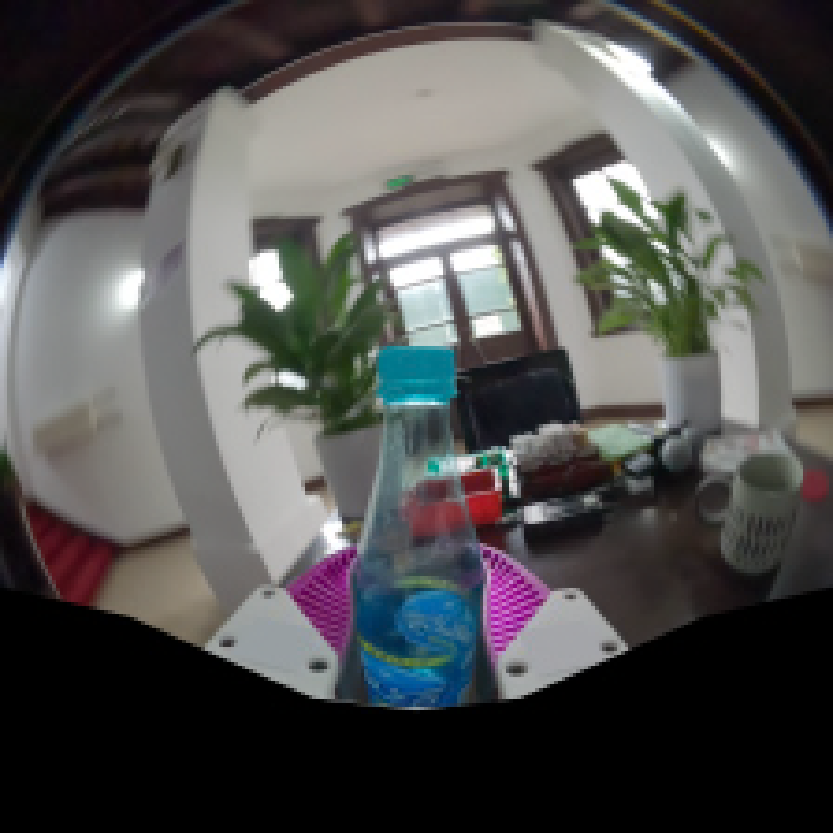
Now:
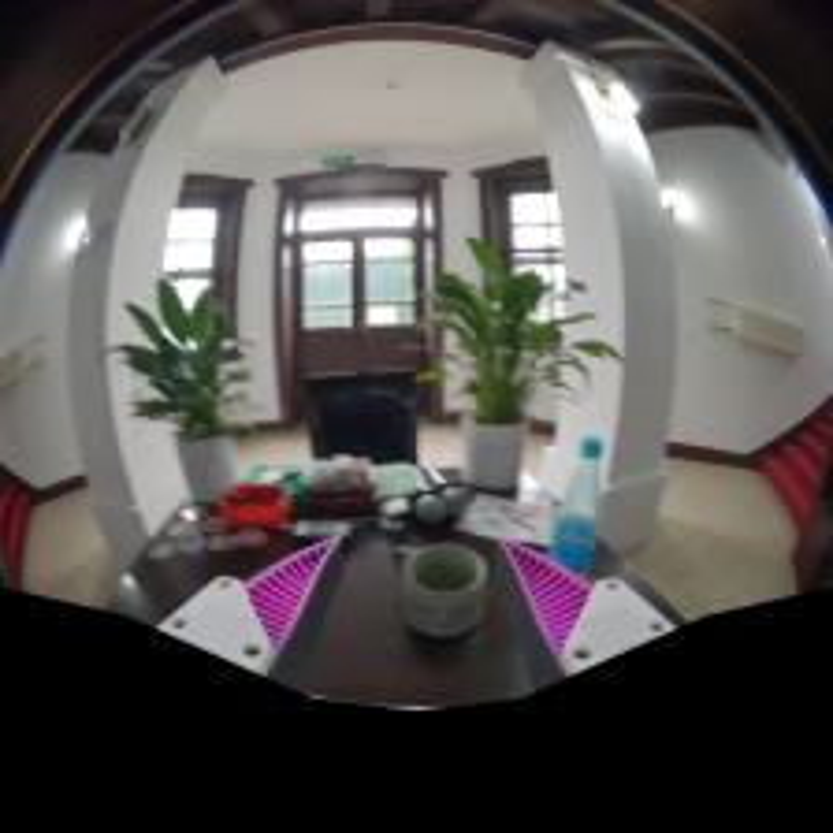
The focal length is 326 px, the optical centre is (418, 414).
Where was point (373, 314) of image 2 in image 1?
[479, 326]
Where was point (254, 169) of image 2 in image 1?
[318, 204]
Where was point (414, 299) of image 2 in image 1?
[516, 303]
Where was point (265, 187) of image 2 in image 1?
[335, 220]
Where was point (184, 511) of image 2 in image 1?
[331, 532]
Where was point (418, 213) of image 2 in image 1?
[494, 218]
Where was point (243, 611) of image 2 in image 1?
on the gripper
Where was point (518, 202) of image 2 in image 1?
[582, 185]
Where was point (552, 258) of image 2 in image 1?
hidden
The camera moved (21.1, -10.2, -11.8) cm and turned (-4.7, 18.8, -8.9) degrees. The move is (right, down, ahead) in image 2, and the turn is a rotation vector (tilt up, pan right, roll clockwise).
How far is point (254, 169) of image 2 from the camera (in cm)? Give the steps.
Same point in image 1: (318, 204)
Lens distortion: too large to triangulate
Depth ≈ 263.2 cm
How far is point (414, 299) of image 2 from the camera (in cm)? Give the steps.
Same point in image 1: (516, 303)
Lens distortion: too large to triangulate
Depth ≈ 376.0 cm
